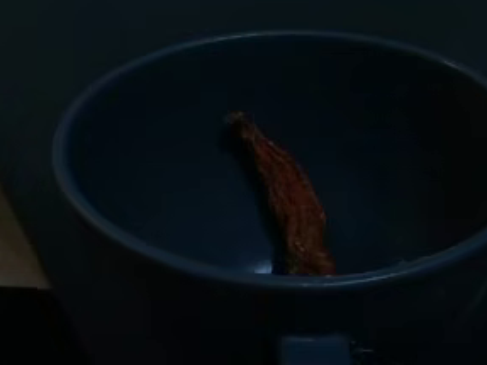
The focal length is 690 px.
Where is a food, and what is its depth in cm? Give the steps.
Location: (294, 204)
Edges: (268, 199), (309, 182)
Span in pixels = √((309 − 268)² + (199 − 182)²) = 44 px
Real span ≈ 1.2 cm
Distance from the camera = focal length × real span / span in pixels = 690 × 1.2 / 44 = 18.8 cm
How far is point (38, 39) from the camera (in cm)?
47.3
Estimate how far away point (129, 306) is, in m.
0.129
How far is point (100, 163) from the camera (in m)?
0.158
